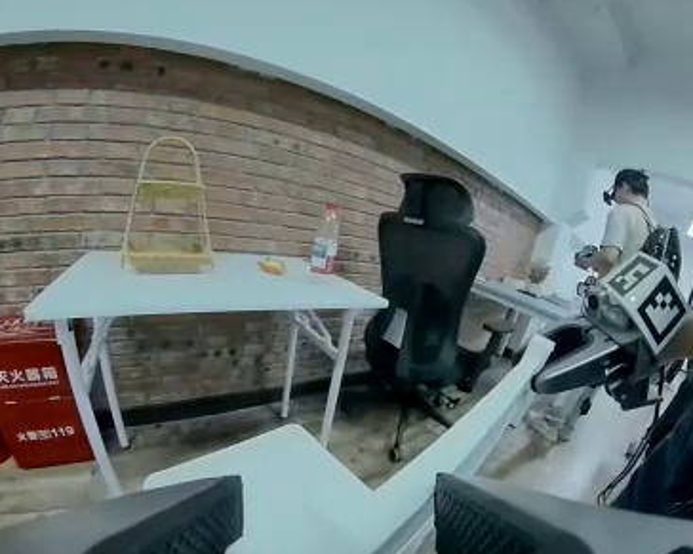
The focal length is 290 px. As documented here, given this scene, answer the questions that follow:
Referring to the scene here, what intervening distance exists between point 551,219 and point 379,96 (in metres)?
2.120

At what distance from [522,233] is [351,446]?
2.281 m

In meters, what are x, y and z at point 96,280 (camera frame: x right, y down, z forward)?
(-0.553, -0.015, 0.523)

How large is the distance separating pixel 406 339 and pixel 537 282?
5.305 feet

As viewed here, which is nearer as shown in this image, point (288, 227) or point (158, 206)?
point (158, 206)

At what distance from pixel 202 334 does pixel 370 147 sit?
3.644ft

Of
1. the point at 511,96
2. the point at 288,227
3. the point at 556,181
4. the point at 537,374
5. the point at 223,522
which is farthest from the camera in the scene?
the point at 556,181

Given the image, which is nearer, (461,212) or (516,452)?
(461,212)

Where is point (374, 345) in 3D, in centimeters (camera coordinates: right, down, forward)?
(12.7, 30.9, 127.7)

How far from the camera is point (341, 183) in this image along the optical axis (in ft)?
4.251

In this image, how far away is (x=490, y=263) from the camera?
2.186 m

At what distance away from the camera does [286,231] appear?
1206 millimetres

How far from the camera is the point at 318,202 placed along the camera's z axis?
4.120 ft

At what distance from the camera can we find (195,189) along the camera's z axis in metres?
0.666

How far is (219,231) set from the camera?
41.40 inches

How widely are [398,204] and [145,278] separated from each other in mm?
1229

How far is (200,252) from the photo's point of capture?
0.808m

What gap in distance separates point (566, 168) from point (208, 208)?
292.8cm

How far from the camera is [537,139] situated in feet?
6.239

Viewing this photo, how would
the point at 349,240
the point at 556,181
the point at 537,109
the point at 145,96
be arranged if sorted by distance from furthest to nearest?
1. the point at 556,181
2. the point at 537,109
3. the point at 349,240
4. the point at 145,96

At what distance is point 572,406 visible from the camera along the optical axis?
1343mm

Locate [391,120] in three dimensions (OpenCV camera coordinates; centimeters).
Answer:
(19.9, -70.7, 125.9)
